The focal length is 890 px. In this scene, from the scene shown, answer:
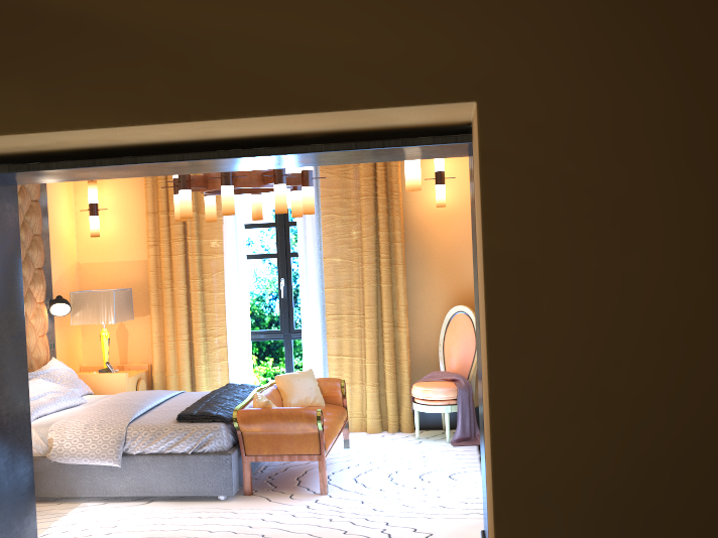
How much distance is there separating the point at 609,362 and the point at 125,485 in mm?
3818

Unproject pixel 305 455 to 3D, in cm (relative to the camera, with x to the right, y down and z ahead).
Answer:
(-37, 128, 608)

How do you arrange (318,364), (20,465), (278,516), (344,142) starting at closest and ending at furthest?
(344,142)
(20,465)
(278,516)
(318,364)

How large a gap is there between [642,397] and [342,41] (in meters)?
1.78

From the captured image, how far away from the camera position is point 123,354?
8567mm

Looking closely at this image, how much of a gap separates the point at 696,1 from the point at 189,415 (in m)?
4.16

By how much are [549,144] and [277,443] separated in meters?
3.39

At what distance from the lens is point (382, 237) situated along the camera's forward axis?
8094mm

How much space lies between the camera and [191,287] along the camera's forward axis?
27.2 feet

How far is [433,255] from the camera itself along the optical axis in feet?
27.2

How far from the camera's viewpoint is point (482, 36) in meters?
3.46

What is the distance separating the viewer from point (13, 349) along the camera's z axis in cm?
468

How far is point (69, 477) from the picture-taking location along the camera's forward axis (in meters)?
6.07

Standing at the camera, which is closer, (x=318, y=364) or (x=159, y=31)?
(x=159, y=31)

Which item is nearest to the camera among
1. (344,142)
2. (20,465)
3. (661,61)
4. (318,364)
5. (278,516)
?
(661,61)

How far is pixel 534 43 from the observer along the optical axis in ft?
11.3

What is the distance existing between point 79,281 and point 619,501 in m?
6.41

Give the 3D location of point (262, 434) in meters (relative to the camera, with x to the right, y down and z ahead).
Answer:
(-0.66, 1.14, 6.11)

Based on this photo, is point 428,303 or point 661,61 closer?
point 661,61

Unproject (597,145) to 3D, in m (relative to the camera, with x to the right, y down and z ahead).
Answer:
(0.89, -0.46, 3.42)

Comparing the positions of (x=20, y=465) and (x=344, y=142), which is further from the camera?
(x=20, y=465)

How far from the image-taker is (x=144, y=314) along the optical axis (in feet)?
28.0

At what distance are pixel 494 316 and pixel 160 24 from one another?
1.76 metres
